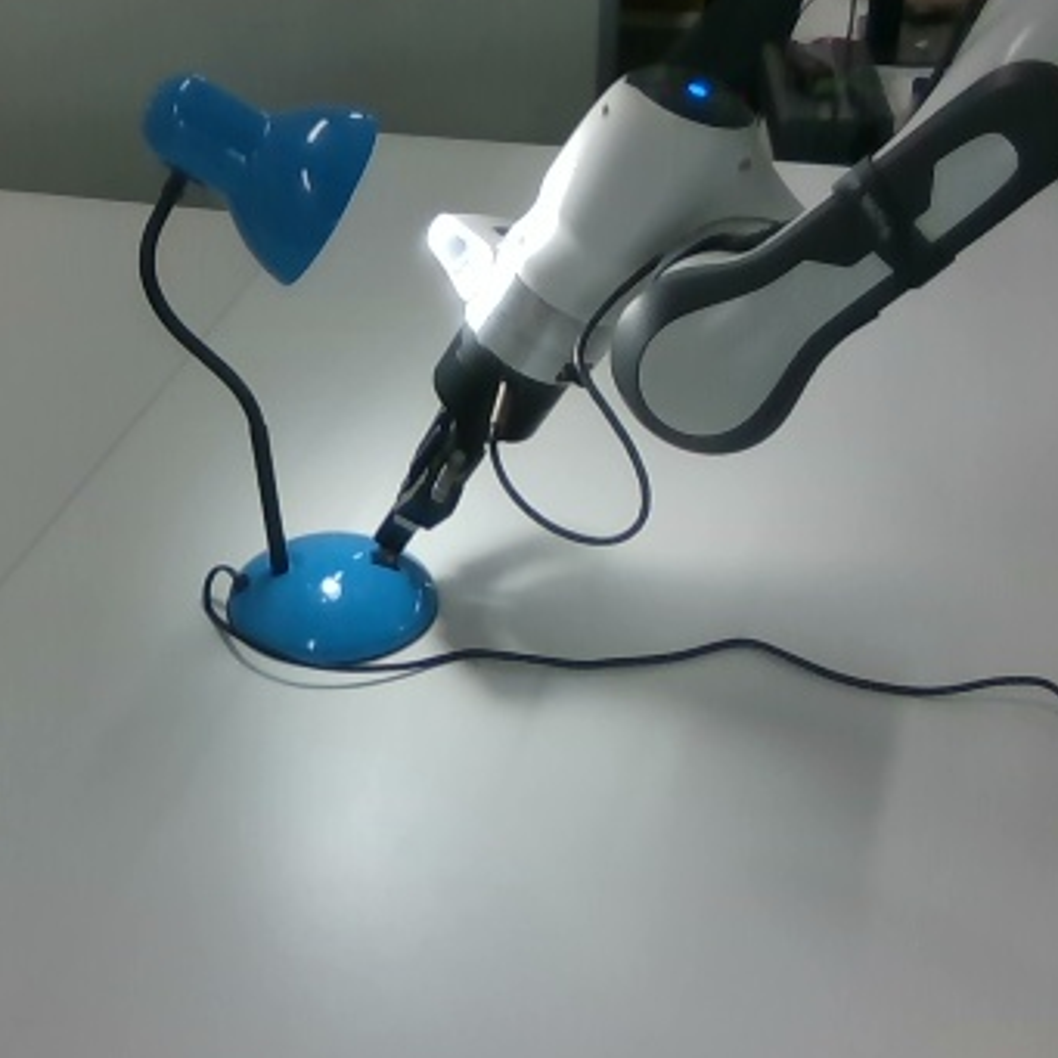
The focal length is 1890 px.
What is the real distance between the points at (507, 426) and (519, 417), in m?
0.010
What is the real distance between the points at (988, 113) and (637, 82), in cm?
19.9
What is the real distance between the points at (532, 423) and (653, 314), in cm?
17.6
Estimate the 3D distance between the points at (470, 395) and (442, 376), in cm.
2.5
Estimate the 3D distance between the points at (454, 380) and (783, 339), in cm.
23.5
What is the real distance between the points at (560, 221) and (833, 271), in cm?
17.2
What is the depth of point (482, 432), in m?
1.137
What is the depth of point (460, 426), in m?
1.139
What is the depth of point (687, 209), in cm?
102.2
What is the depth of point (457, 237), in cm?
112.3
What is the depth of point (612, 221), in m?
1.026
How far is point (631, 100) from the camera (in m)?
1.004
